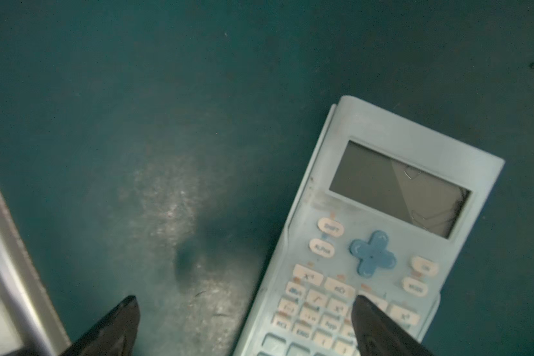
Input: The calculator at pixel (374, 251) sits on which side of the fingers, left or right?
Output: Right
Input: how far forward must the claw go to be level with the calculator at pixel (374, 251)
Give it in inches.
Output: 0.6 inches
